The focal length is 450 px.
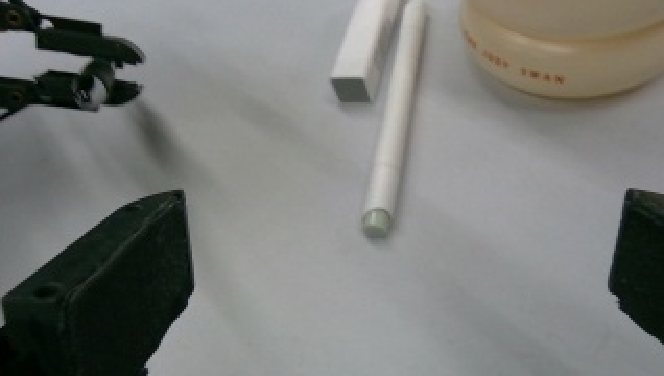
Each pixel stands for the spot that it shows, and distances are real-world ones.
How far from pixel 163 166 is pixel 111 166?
36 millimetres

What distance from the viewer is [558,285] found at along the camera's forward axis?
15.6cm

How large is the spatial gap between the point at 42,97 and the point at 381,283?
0.161m

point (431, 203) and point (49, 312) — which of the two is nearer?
point (49, 312)

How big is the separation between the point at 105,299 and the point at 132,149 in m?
0.216

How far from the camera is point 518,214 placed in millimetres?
174

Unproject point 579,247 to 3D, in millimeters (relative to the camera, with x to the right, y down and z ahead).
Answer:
(90, 22, 160)

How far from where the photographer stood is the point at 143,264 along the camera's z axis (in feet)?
0.253

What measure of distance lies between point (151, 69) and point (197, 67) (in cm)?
3.7

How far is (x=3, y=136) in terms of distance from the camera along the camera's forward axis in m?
0.308

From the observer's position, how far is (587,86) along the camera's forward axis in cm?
17.9

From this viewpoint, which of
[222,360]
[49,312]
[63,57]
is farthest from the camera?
[63,57]

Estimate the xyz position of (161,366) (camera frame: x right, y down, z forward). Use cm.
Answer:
(-6.7, 7.0, 18.3)

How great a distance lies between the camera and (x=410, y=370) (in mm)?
155

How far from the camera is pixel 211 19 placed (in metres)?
0.319

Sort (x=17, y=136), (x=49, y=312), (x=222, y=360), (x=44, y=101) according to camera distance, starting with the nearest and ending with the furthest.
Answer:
1. (x=49, y=312)
2. (x=222, y=360)
3. (x=44, y=101)
4. (x=17, y=136)

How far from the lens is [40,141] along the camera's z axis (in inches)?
11.57

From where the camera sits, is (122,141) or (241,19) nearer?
(122,141)

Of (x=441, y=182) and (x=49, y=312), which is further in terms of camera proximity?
(x=441, y=182)

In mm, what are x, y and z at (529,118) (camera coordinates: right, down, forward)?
(89, -31, 197)

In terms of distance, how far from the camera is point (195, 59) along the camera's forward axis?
29.7cm

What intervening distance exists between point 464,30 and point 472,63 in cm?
2.2

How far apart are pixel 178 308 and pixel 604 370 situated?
5.09 inches
